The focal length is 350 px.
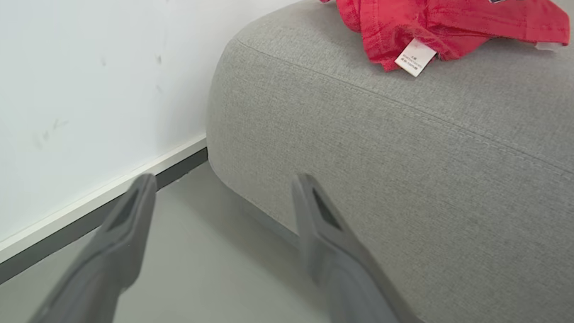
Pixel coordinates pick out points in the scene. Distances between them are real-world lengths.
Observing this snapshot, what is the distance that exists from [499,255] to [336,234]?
11.75 inches

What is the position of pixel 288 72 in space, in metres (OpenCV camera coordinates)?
(0.002, -0.103, 0.404)

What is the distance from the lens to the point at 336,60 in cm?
39.2

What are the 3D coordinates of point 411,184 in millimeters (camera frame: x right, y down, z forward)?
(118, 22, 353)

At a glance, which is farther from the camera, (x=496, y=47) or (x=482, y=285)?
(x=496, y=47)

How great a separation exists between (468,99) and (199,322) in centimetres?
42.6

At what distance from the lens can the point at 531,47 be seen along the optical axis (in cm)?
40.2

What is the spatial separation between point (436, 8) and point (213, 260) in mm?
450

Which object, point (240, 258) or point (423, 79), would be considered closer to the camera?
point (423, 79)

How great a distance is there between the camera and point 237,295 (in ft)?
1.684

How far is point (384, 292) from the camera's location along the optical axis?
0.077m

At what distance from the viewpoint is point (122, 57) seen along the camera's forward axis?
472mm

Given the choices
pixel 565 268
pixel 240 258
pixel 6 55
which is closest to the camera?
pixel 565 268

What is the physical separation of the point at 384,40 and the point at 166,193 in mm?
467

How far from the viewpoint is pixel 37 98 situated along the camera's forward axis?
1.285ft

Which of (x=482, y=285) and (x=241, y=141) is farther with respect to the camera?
(x=241, y=141)

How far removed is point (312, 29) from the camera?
1.414 feet

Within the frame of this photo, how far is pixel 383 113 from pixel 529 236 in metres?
0.159

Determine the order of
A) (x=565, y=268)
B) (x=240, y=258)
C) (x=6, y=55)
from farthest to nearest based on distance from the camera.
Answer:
(x=240, y=258) > (x=6, y=55) > (x=565, y=268)

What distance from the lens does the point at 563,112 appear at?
329mm

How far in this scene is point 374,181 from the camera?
14.63 inches

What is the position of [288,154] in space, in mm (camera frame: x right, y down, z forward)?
(1, -8, 422)

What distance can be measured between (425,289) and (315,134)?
0.664 ft
